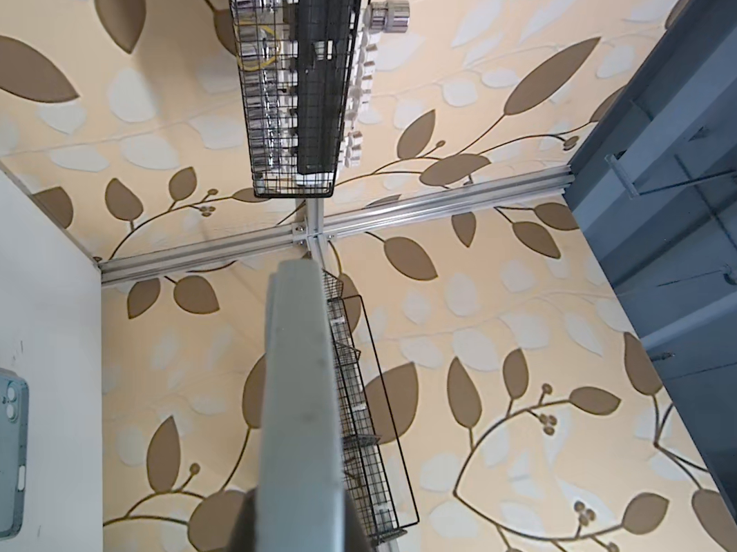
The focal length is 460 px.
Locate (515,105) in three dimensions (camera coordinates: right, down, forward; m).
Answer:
(0.229, -0.258, 0.776)

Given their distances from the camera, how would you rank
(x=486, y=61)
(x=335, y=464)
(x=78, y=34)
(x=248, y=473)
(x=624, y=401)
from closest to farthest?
(x=335, y=464), (x=78, y=34), (x=486, y=61), (x=248, y=473), (x=624, y=401)

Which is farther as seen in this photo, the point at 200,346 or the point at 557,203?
the point at 557,203

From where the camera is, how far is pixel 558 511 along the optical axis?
77.5cm

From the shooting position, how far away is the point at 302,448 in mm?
66

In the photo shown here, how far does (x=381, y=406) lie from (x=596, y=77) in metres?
0.601

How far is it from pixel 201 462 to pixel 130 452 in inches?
4.82

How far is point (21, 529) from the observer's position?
448 mm

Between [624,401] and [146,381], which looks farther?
[624,401]

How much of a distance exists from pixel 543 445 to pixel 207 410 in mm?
559

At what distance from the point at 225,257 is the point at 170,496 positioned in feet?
1.318

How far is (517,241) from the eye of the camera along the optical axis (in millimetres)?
964

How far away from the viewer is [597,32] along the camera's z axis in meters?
0.686

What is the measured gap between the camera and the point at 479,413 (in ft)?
2.693

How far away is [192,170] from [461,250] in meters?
0.531

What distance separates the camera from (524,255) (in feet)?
3.124

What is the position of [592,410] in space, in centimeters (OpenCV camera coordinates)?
(36.0, 20.7, 84.2)

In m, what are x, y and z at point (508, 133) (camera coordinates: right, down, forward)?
(0.236, -0.234, 0.843)

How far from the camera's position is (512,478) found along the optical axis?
78.7cm

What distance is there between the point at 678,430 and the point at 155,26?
0.949 meters

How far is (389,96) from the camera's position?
0.670 meters

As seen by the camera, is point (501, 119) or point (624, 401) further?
point (624, 401)

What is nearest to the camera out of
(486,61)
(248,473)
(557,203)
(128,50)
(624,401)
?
(128,50)
